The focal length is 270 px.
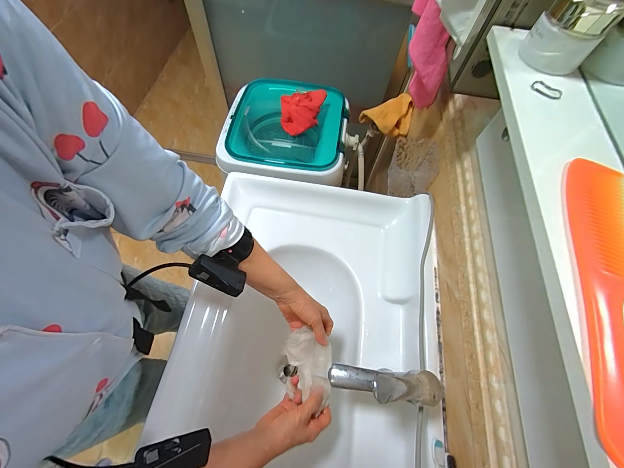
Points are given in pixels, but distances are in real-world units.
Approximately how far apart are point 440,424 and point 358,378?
151 mm

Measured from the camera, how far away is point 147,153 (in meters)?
0.255

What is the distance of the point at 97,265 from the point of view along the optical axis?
0.829 feet

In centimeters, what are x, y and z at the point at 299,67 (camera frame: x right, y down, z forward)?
(-6.2, -84.9, 140.0)

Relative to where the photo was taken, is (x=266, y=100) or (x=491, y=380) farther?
(x=266, y=100)

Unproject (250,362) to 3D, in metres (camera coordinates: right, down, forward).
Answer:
(-0.148, 0.311, 0.664)

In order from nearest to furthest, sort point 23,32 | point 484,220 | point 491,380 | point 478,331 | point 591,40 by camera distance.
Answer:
point 23,32 < point 591,40 < point 491,380 < point 478,331 < point 484,220

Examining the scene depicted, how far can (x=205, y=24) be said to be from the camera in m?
0.933

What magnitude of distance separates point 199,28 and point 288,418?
3.877 feet

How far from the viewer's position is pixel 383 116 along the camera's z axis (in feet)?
2.978

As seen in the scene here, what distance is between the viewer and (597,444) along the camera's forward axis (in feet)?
0.477

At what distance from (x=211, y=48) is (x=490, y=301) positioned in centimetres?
120.5

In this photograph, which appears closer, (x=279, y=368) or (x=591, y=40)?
(x=591, y=40)

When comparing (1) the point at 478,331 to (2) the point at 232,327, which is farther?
(2) the point at 232,327

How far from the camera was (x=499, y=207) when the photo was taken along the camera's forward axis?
0.403m

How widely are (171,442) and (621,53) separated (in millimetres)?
621

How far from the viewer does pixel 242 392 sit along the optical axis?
0.628 metres

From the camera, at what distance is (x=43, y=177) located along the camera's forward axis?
0.622 feet

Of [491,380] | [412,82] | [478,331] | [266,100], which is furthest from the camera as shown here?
[266,100]

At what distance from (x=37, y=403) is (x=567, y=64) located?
1.841 feet

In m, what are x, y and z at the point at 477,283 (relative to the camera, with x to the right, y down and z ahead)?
(0.250, 0.074, 0.414)

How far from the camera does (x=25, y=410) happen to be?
192mm

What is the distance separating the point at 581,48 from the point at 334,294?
531mm
